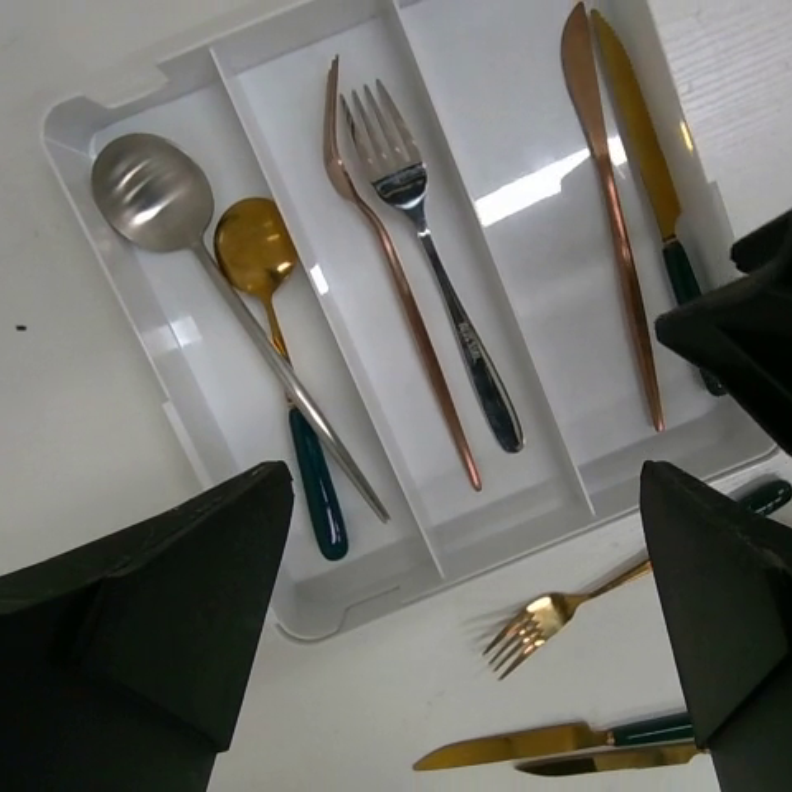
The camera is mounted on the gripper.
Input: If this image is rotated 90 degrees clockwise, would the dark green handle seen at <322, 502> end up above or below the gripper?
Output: above
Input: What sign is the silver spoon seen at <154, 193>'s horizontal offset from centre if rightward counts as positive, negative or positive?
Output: negative
